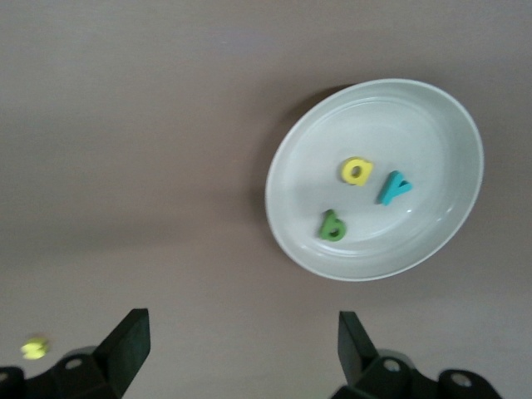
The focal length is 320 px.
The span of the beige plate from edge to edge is 19.8 centimetres.
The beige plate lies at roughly 28.4 centimetres from the camera.
